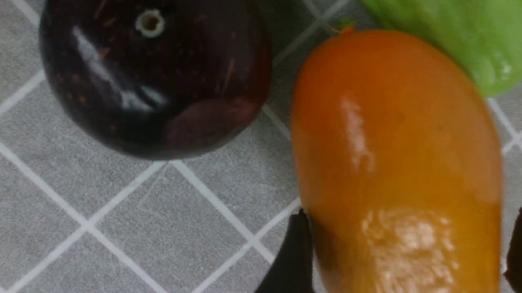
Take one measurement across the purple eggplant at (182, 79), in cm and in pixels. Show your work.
Actual size ≈ 5.7 cm
Opposite edges: (47, 79), (270, 79)
Size in the image = 270 − 47 = 223 px
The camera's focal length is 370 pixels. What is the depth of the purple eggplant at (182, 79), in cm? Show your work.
Depth = focal length × actual size / size in the image = 370 × 5.7 / 223 = 9.5 cm
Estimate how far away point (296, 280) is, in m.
0.078
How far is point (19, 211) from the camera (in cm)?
13.6
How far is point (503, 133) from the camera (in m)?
0.169
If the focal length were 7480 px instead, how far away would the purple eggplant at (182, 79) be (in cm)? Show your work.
Depth = focal length × actual size / size in the image = 7480 × 5.7 / 223 = 191.2 cm
